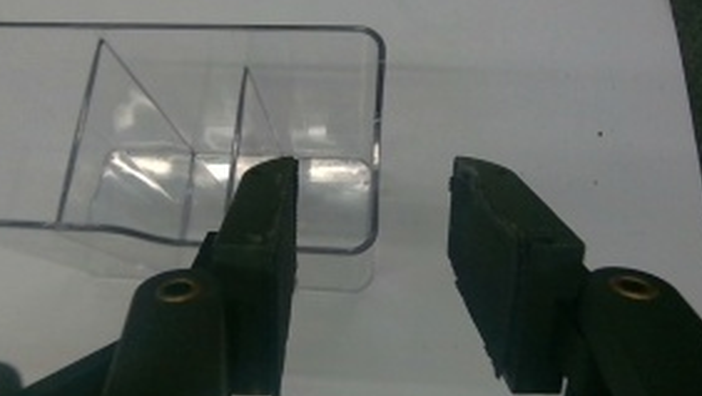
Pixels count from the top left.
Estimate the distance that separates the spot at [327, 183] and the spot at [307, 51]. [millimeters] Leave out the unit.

90

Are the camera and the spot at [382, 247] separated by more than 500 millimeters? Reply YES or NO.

NO

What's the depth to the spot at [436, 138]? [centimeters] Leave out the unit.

24.8

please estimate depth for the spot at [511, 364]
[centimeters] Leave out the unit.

8.1

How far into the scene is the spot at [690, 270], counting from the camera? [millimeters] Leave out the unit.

228

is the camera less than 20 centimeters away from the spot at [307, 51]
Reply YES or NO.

YES

